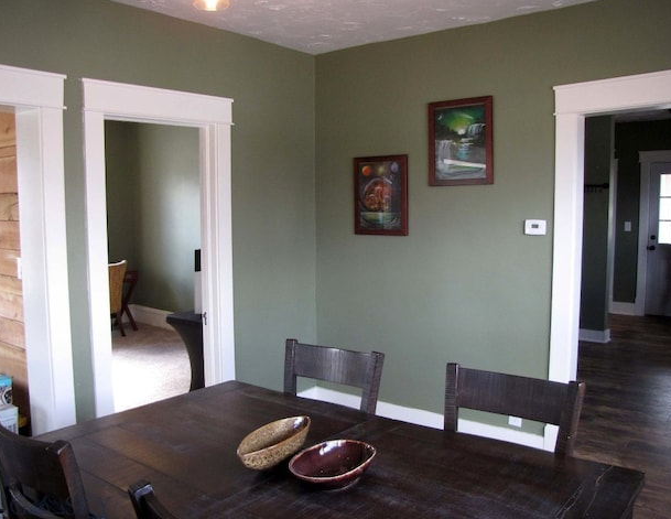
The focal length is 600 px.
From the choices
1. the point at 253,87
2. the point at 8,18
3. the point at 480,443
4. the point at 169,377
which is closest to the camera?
the point at 480,443

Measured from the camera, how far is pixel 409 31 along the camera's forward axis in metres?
3.67

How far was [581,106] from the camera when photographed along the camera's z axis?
10.6 ft

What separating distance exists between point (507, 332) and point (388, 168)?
1.29 m

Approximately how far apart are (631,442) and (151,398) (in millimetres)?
3397

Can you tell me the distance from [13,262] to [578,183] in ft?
10.1

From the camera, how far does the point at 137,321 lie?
24.4 feet

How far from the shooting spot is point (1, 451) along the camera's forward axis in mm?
1466

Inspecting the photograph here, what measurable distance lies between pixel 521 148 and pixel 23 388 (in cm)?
303

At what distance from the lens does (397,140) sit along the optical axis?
3922mm

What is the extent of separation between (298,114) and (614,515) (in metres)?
3.31

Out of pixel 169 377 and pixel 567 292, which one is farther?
pixel 169 377

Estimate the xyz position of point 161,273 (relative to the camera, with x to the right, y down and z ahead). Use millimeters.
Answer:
(-2066, 170, 7119)

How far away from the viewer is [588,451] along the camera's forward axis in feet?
11.8

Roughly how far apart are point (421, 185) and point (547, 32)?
1.12 m

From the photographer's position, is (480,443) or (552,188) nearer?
(480,443)

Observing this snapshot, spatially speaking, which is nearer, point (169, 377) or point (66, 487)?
point (66, 487)

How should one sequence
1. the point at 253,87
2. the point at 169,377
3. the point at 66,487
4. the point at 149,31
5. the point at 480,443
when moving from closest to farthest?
1. the point at 66,487
2. the point at 480,443
3. the point at 149,31
4. the point at 253,87
5. the point at 169,377

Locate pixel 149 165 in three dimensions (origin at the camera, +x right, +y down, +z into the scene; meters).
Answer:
(-2.20, -1.11, 7.09)

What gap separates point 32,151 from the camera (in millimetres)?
2835

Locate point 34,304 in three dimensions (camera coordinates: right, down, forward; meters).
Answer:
(-1.47, 0.22, 2.94)

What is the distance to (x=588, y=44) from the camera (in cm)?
318

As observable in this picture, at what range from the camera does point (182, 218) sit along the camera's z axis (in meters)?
6.75
